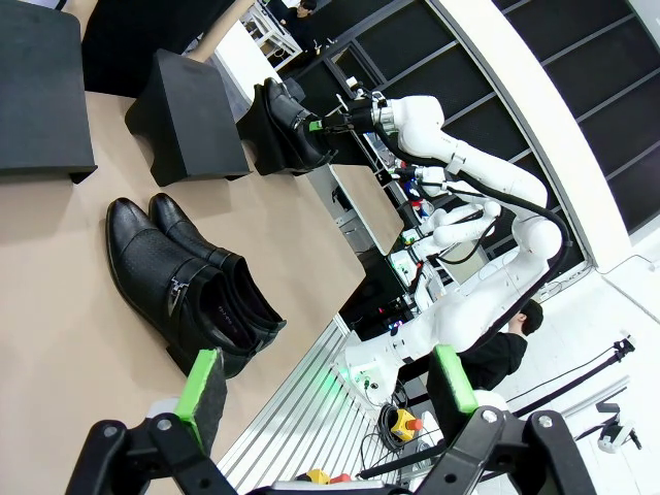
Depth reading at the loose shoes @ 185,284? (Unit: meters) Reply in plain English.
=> The loose shoes @ 185,284 appears at a camera distance of 0.40 m.
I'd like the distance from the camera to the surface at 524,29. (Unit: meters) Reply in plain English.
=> From the viewpoint of this photo, the surface at 524,29 is 3.21 m away.
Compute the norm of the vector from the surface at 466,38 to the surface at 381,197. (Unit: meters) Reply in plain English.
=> Straight-line distance, the surface at 466,38 to the surface at 381,197: 2.47 m.
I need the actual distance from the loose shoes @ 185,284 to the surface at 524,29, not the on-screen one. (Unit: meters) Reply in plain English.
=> The 3D distance between the loose shoes @ 185,284 and the surface at 524,29 comes to 4.41 m.
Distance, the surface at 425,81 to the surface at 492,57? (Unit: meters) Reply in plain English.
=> The surface at 425,81 and the surface at 492,57 are 0.87 m apart.
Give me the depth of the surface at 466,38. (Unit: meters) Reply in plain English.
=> The camera sees the surface at 466,38 at a depth of 3.54 m.
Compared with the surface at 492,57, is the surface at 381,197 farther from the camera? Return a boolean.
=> false
